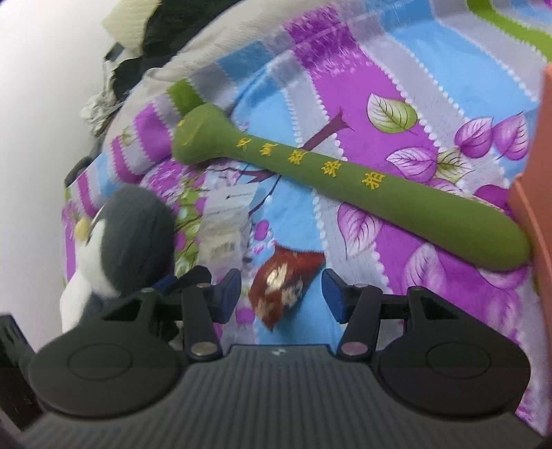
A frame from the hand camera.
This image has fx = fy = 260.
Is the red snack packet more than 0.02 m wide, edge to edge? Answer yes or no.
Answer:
yes
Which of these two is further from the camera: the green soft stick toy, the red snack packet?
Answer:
The more distant is the red snack packet.
